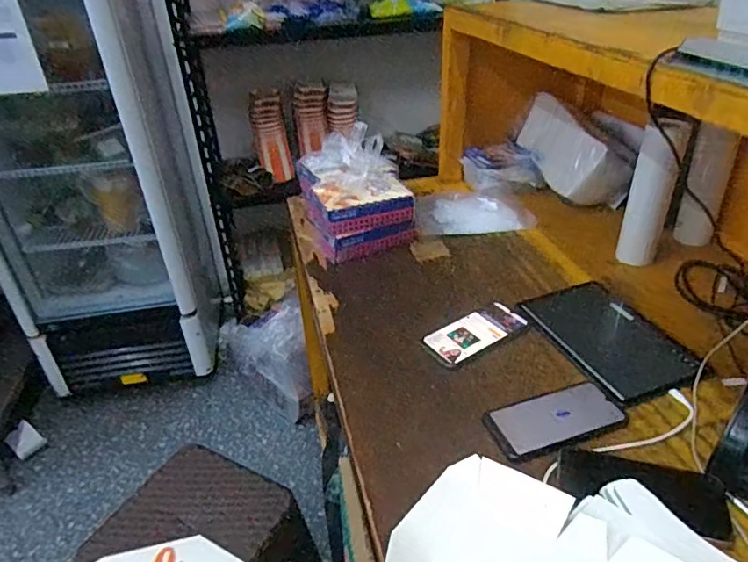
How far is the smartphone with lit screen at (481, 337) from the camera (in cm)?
81.2
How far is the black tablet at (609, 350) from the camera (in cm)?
79.9
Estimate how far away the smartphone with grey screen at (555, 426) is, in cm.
67.1
